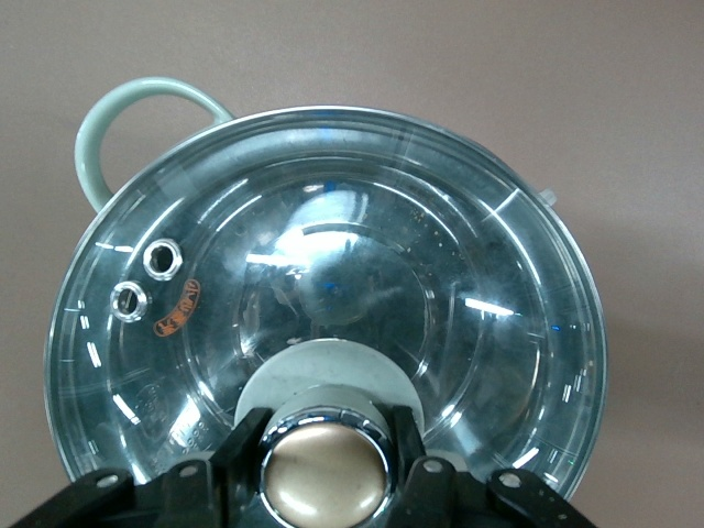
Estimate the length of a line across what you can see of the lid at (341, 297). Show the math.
Actual span ≈ 22.4 cm
Edge pixels: (62, 288), (599, 306)
Apparent span = √((599 − 62)² + (306 − 288)²) = 537 px
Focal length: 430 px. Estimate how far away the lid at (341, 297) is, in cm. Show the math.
Distance from the camera = focal length × actual span / apparent span = 430 × 22.4 / 537 = 17.9 cm
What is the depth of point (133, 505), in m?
0.105
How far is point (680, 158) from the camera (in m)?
0.315
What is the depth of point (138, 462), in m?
0.199
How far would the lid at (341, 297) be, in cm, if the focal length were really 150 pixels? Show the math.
Distance from the camera = focal length × actual span / apparent span = 150 × 22.4 / 537 = 6.3 cm
